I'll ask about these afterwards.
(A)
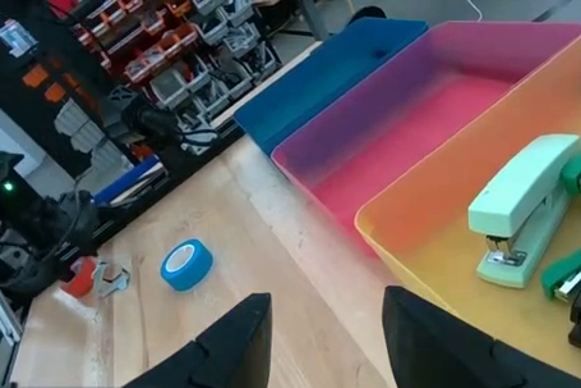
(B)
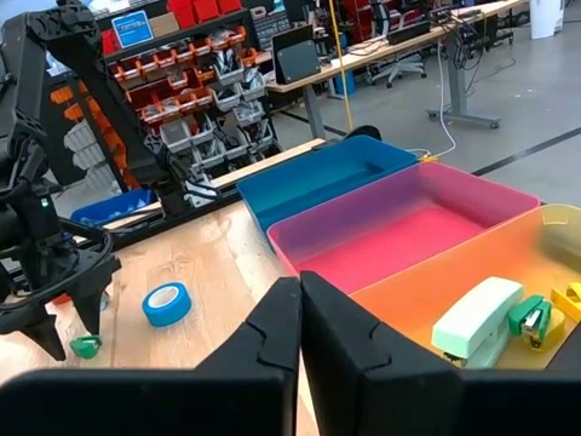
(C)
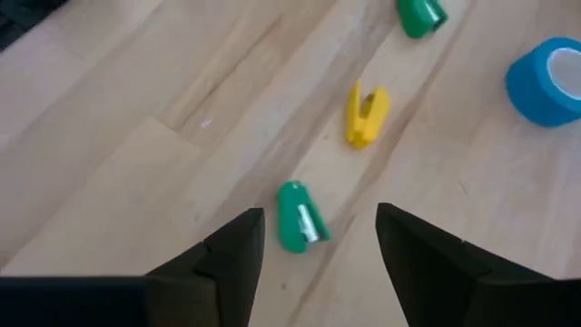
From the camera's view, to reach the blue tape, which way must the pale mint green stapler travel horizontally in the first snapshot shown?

left

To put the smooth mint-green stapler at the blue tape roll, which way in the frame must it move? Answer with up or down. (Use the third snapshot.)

up

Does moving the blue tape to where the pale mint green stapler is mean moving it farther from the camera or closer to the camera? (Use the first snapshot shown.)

closer

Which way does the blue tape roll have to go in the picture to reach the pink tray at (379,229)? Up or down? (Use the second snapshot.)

up

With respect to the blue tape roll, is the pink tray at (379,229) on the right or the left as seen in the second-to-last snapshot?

right

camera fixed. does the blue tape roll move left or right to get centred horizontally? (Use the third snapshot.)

left

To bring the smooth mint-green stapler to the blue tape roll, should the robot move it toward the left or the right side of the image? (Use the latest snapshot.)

right

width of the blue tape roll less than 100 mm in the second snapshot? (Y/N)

Y

